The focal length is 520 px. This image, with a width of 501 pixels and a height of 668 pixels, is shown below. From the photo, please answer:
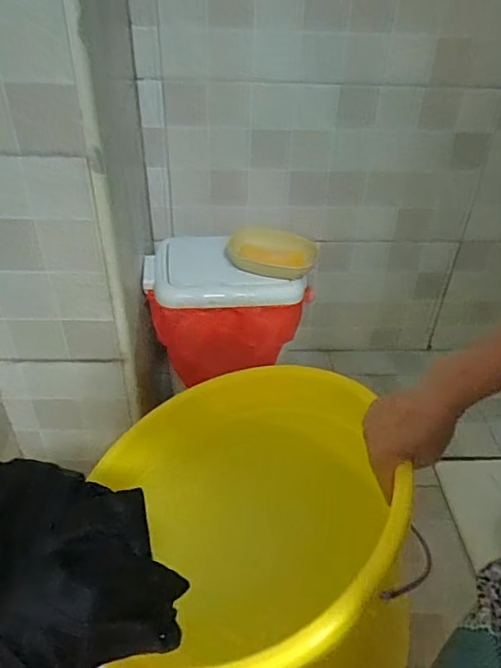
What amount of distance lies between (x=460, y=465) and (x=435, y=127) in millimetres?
660

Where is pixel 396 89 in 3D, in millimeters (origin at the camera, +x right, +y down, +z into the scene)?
(253, -425, 906)

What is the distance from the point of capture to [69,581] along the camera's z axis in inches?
11.77

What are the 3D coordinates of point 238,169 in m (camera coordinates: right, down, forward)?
(-0.024, -0.329, 1.040)

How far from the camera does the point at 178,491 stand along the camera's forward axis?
0.696 metres

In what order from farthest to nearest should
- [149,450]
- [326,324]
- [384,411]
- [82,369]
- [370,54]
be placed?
[326,324] → [370,54] → [82,369] → [149,450] → [384,411]

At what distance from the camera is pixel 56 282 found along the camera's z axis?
26.94 inches

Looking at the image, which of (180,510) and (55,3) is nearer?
(55,3)

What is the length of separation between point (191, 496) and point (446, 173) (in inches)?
31.28

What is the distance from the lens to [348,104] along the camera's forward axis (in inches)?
36.03

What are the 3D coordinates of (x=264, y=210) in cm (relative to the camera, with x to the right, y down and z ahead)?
(2.9, -25.0, 105.1)

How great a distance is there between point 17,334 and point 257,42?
2.134 ft

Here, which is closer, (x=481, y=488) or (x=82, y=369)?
(x=82, y=369)

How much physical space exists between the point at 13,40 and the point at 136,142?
441 millimetres

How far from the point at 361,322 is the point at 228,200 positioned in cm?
44.1

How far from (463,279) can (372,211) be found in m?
0.298

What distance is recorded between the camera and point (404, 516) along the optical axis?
457 mm

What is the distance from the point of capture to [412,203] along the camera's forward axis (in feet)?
3.461

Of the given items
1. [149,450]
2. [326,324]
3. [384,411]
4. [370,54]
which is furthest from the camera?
[326,324]

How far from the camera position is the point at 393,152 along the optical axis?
3.337ft

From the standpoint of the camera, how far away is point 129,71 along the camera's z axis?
0.892 meters

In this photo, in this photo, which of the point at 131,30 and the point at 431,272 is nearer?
the point at 131,30

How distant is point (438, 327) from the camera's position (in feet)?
4.138
